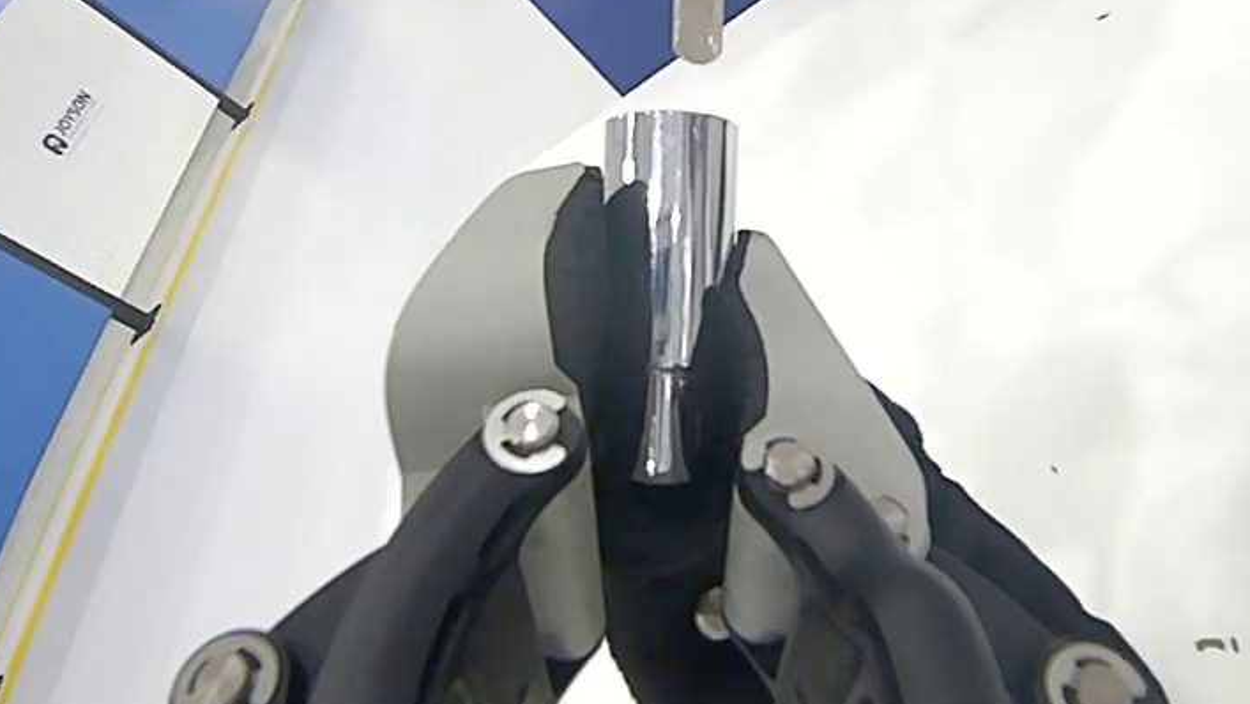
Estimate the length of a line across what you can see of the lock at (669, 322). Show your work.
Actual span ≈ 5.0 cm
Edge pixels: (669, 112), (669, 483)
Apparent span = 483 - 112 = 371 px
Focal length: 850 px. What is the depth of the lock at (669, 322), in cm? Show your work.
Distance = focal length · actual span / apparent span = 850 · 5.0 / 371 = 11.5 cm
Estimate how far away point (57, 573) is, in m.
2.557
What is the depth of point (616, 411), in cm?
11.0
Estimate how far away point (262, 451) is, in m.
2.141
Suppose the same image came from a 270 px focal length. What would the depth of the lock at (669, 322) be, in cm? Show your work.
Distance = focal length · actual span / apparent span = 270 · 5.0 / 371 = 3.6 cm
